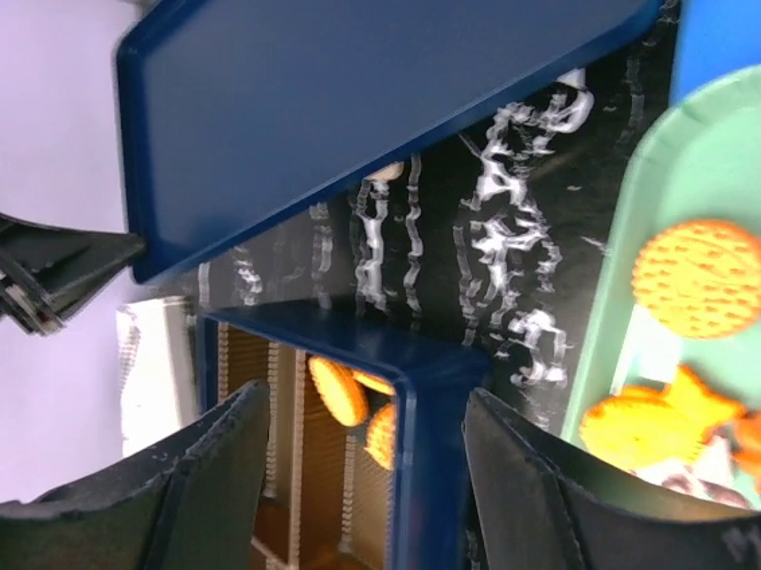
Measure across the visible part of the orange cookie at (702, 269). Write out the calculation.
Physical span ≈ 4.6 cm
Edge pixels: (702, 221), (702, 338)
Span in the image = 338 − 221 = 117 px
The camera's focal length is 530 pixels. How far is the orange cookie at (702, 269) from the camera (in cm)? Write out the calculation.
Distance = focal length × physical span / span in the image = 530 × 4.6 / 117 = 20.8 cm
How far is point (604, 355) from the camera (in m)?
0.24
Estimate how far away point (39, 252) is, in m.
0.36
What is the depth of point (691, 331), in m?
0.21
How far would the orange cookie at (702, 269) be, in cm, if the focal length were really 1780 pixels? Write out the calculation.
Distance = focal length × physical span / span in the image = 1780 × 4.6 / 117 = 70.0 cm
